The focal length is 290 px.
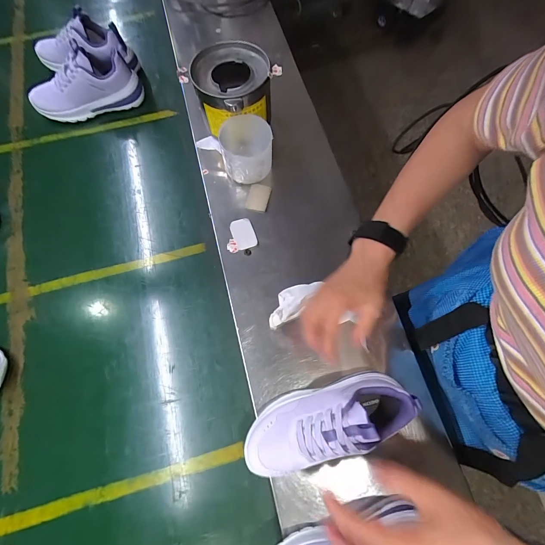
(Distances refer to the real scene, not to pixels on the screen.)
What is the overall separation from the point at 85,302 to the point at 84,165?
11.94 inches

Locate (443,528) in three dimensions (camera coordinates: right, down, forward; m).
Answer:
(0.128, 0.192, 0.216)

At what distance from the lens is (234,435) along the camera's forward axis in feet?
1.45

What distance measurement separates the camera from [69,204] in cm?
57.1

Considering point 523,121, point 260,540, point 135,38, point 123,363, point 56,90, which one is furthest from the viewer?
point 135,38

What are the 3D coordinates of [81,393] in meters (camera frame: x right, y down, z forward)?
(-0.307, 0.194, 0.462)

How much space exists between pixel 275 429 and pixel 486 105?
0.43m

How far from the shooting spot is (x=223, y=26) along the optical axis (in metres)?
0.75

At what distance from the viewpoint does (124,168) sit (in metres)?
0.60

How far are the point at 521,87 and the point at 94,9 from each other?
3.185 ft

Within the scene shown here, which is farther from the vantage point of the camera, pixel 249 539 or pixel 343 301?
pixel 249 539

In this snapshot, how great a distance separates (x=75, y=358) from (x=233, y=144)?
18.45 inches

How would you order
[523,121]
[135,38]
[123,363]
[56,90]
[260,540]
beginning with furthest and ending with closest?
[135,38], [56,90], [123,363], [260,540], [523,121]

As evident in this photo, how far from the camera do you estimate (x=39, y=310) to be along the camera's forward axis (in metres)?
0.51

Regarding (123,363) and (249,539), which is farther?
(123,363)

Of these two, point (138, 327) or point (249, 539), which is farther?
point (138, 327)

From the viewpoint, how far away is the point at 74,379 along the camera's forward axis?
469 millimetres

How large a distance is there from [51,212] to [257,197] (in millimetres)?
406

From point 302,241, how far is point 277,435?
1.032 ft

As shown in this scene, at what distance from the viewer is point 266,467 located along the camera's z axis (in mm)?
368

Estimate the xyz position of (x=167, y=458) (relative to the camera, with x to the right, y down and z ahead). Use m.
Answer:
(-0.159, 0.283, 0.438)

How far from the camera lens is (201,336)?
49.4cm

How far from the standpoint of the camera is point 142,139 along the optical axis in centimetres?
62.1
